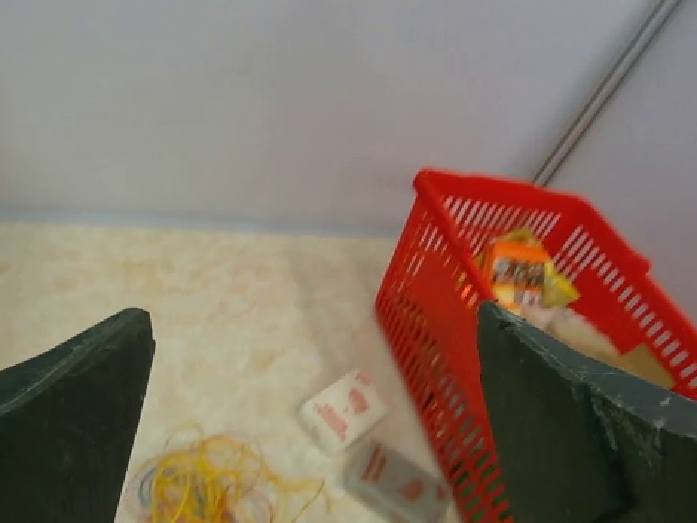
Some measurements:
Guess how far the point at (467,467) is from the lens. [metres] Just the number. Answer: 0.679
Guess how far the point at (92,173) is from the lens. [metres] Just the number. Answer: 0.765
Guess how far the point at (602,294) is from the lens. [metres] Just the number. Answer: 0.855
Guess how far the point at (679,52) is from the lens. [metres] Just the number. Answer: 0.909
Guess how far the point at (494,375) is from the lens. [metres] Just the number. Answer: 0.136
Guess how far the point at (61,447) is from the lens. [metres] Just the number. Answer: 0.095
